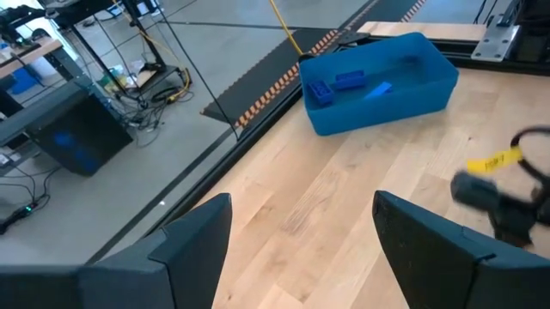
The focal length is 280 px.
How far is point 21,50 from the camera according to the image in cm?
200.6

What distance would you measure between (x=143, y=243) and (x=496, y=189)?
0.301 m

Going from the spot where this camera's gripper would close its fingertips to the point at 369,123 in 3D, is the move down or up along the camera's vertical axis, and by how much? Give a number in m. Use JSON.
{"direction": "up", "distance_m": 0.080}

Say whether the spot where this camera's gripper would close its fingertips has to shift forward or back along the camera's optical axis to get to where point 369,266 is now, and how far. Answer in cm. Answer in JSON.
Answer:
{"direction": "forward", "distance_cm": 23.0}

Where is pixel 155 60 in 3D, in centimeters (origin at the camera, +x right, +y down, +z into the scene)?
(-130.4, -104.1, 297.3)

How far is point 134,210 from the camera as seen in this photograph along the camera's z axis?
1765 millimetres

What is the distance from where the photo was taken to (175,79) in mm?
2903

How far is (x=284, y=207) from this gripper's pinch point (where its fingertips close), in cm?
33.1

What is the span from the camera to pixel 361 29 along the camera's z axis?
2.523 ft

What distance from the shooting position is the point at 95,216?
1.820 meters

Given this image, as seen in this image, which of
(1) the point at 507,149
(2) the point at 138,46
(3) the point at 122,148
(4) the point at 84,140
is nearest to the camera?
(1) the point at 507,149

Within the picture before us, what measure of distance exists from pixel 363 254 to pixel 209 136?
187.1 centimetres

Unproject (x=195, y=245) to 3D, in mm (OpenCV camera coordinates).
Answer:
(-21, 22, 70)

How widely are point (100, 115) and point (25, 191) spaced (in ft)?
3.108

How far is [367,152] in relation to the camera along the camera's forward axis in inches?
18.37

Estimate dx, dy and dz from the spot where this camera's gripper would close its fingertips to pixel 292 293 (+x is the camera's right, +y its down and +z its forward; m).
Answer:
(0.009, 0.149, 0.233)

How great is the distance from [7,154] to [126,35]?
2.005 meters

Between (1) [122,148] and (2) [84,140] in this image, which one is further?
(1) [122,148]

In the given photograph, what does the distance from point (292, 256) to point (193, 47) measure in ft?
11.704

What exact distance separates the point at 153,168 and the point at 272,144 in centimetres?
171.7

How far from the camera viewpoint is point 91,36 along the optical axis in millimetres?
3499

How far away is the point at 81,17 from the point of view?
2161 millimetres

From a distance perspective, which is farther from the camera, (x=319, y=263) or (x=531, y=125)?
(x=531, y=125)

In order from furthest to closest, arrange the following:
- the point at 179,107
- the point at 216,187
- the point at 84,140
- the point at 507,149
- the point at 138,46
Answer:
the point at 138,46, the point at 179,107, the point at 84,140, the point at 216,187, the point at 507,149

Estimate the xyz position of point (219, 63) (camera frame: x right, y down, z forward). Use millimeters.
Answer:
(-607, -992, 2923)

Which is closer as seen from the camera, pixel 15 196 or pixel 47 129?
pixel 47 129

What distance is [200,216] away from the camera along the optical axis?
0.080 meters
